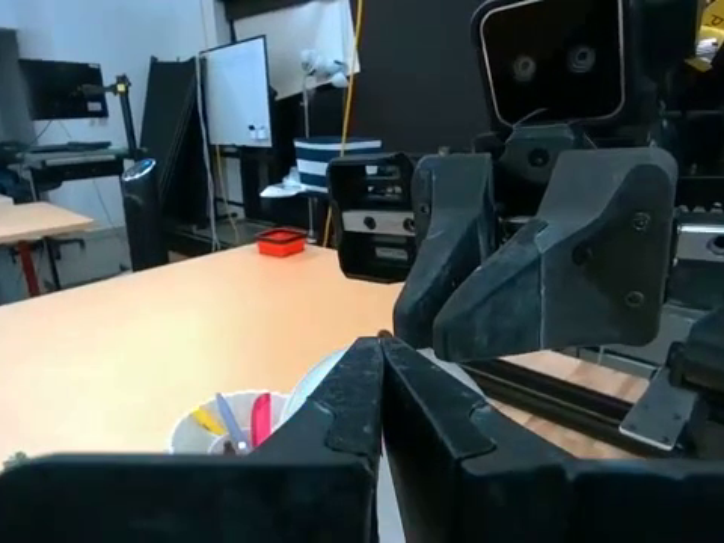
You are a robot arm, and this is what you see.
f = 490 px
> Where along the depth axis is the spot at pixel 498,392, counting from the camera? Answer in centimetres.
Its depth is about 67.0 cm.
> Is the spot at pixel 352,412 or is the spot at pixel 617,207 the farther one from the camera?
The spot at pixel 617,207 is farther.
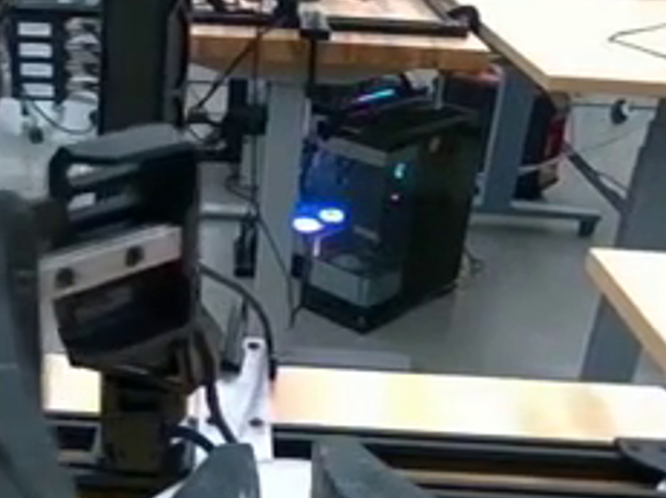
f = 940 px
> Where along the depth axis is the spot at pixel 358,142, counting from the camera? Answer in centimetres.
Its depth is about 224.4 cm.
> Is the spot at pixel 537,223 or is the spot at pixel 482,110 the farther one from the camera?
The spot at pixel 537,223 is farther.
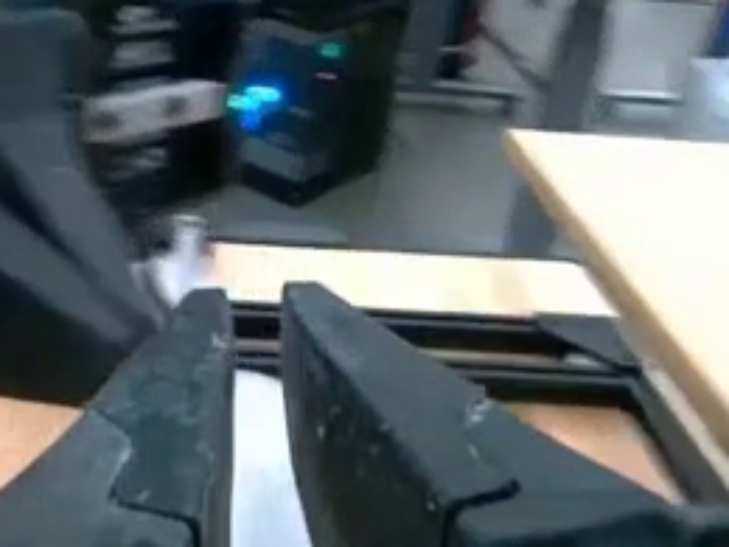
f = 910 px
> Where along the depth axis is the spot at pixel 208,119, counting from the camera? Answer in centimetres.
Its depth is about 22.9 cm.
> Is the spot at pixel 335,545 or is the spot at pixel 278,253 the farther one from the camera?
The spot at pixel 278,253 is farther.
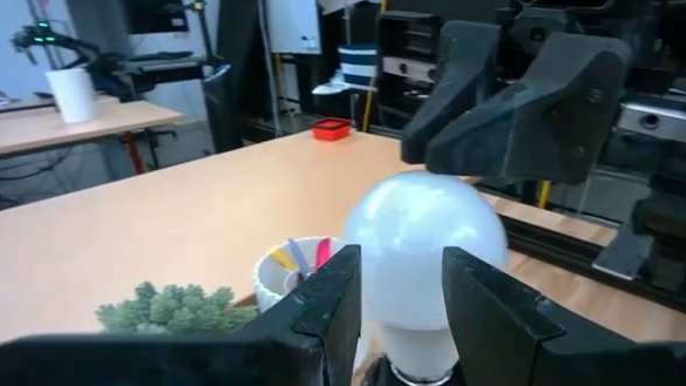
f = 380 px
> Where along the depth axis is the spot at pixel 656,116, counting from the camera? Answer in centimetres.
Its depth is about 14.2 cm.
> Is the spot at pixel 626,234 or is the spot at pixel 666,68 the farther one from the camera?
The spot at pixel 626,234 is farther.
